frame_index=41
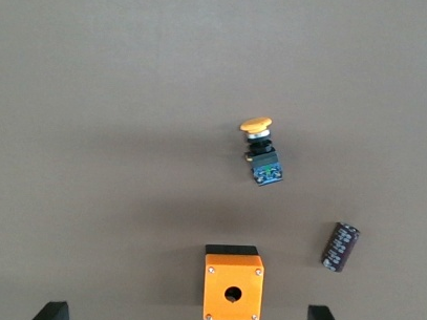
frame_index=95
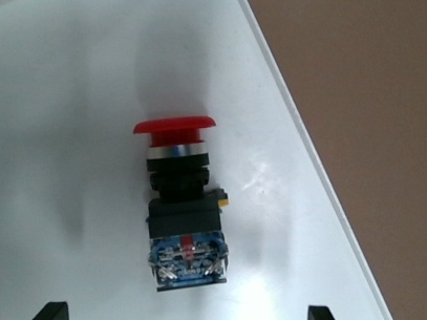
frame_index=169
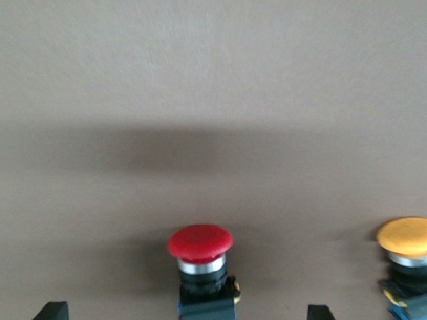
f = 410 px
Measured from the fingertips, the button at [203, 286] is 76 mm away.
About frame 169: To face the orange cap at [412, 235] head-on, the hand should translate 132 mm right and 8 mm up.
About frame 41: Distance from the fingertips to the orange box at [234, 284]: 349 mm.
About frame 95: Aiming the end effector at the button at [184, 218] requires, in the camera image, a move up.
